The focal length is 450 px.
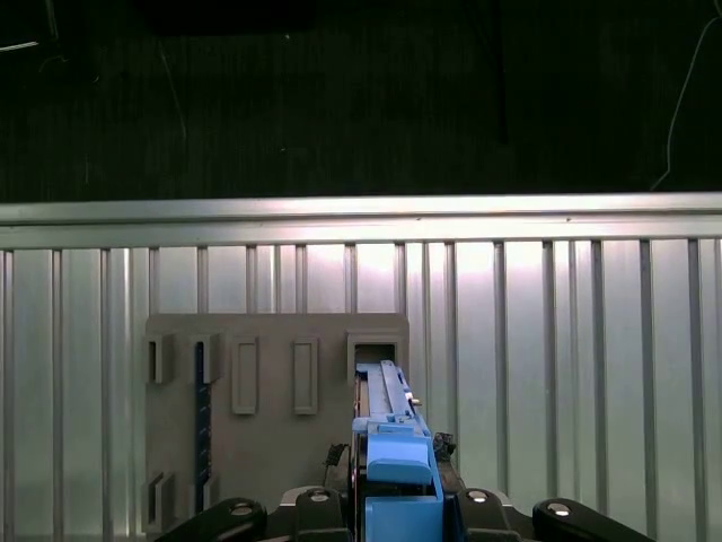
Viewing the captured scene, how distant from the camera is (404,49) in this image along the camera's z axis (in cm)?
117.3

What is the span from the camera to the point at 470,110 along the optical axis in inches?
46.05

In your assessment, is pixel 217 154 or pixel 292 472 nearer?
pixel 292 472

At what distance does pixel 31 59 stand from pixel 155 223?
1211mm

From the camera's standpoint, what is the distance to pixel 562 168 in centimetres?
116.7

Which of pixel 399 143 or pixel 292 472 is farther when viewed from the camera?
pixel 399 143

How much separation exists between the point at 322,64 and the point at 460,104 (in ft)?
1.249

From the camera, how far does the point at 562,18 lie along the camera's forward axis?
1176mm

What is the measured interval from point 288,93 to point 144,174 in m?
0.434

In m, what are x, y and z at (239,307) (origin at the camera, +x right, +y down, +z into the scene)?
(-0.097, 0.025, 0.355)

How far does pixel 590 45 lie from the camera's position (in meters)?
1.176

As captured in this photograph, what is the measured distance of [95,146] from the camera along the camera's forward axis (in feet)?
3.843

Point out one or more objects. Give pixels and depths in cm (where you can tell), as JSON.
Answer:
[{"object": "fixture", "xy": [272, 452], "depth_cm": 34.5}, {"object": "disk", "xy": [388, 435]}]

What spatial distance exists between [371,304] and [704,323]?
0.270 m

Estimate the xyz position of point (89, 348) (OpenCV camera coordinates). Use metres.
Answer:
(-0.218, 0.058, 0.355)

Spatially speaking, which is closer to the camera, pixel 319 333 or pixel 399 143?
pixel 319 333

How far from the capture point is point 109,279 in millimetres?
356

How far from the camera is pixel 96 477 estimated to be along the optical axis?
0.354 meters
